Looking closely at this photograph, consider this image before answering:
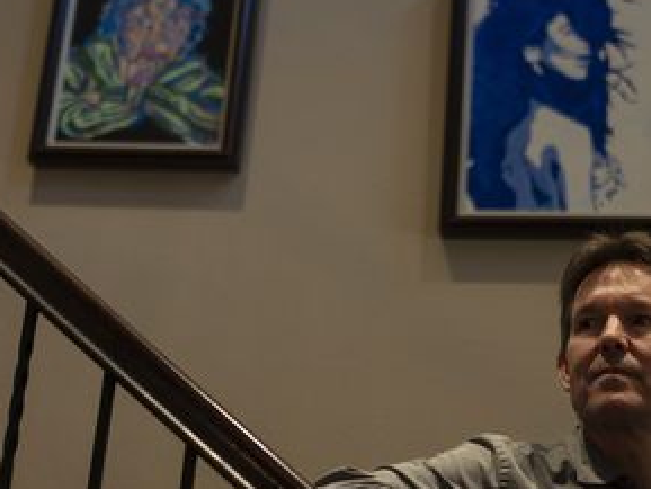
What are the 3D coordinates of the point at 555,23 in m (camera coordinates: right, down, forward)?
(0.51, -0.49, 3.52)

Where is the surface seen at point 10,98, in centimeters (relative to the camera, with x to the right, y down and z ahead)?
(-72, -34, 370)

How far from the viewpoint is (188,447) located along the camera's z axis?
2.17 metres

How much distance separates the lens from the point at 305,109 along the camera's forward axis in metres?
3.57

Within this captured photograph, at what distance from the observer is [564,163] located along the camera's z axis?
3.40 m

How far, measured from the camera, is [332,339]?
3363 mm

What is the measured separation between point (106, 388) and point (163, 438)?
3.63 ft

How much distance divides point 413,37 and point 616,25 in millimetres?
449

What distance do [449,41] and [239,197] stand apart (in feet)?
1.89

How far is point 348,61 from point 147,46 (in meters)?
0.47

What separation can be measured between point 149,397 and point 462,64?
1534 millimetres

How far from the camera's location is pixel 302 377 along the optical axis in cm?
335

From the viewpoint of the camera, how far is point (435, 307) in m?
3.34

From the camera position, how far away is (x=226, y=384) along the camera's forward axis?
3362mm

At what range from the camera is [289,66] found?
361 centimetres

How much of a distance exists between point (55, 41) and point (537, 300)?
4.15 feet

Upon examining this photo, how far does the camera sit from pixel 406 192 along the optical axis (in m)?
3.46

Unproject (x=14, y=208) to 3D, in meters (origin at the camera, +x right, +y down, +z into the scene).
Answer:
(-0.69, -0.08, 3.58)
